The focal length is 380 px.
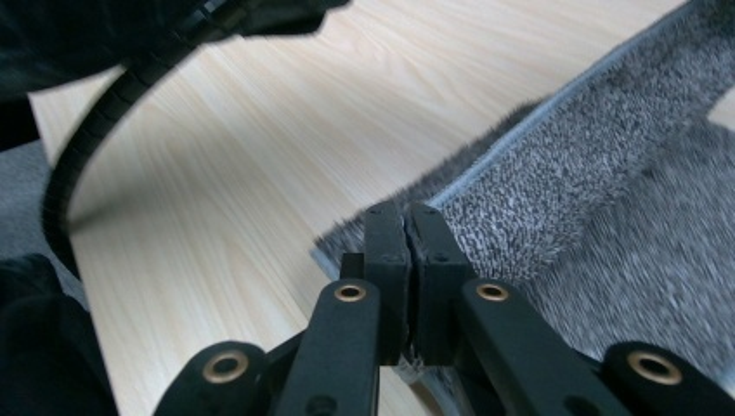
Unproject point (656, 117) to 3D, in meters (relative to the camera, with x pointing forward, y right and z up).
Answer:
(0.180, 0.140, 0.044)

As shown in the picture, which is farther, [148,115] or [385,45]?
[385,45]

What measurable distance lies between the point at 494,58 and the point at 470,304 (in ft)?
0.91

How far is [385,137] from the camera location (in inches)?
9.62

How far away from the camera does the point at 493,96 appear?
0.868ft

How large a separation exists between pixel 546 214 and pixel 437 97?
13.9 centimetres

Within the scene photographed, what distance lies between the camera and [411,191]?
0.21m

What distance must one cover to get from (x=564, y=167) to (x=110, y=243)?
0.760 feet

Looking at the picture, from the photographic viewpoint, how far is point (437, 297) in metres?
0.08

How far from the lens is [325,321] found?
6.4 centimetres

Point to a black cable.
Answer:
[85, 148]

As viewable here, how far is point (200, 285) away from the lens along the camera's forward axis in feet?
0.60

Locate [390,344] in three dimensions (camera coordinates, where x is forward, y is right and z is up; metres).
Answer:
(0.081, 0.005, -0.029)

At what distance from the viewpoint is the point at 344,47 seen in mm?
323

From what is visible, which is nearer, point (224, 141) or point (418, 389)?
point (418, 389)

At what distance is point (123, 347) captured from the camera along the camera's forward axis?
0.16 meters

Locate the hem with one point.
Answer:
(501, 146)

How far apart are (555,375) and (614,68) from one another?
0.18m

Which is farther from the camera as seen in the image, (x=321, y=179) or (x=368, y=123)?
(x=368, y=123)
